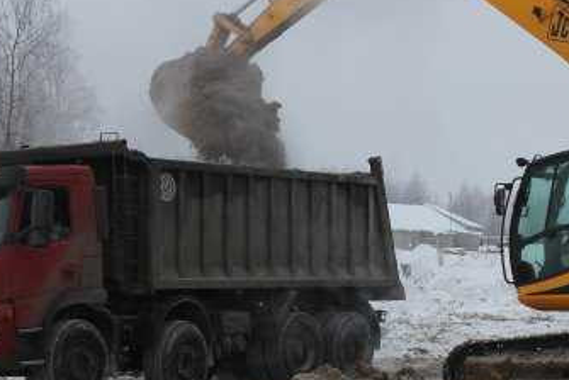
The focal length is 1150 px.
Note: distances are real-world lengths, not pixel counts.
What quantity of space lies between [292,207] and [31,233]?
4165 mm

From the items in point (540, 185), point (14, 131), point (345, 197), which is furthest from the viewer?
point (14, 131)

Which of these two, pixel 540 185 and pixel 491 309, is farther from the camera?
pixel 491 309

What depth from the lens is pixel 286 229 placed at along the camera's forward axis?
14.5m

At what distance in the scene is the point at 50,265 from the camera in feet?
37.8

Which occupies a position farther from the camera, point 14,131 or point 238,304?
point 14,131

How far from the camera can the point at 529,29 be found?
13.3 m

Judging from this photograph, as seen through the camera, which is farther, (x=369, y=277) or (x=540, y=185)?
(x=369, y=277)

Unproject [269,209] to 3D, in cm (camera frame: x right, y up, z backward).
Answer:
(-19, -24, -1424)

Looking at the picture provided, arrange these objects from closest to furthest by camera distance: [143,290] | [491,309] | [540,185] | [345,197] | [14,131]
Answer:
[540,185] → [143,290] → [345,197] → [491,309] → [14,131]

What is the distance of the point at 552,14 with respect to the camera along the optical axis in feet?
42.4

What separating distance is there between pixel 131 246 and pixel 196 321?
1.35 m

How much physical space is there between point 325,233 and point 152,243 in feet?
10.7

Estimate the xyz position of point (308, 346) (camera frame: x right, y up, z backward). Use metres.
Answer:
(0.30, -2.00, -14.57)

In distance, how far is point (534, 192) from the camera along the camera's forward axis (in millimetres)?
10490

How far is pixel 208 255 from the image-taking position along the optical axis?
13.3 m

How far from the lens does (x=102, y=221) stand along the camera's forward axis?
12176 mm

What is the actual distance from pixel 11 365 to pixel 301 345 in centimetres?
449

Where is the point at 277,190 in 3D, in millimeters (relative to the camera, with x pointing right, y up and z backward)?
(-83, -12, -14398)

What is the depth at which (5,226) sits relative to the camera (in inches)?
442

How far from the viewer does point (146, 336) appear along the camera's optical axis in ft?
41.8

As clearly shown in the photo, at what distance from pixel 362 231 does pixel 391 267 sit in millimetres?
765

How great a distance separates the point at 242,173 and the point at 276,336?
6.70 ft
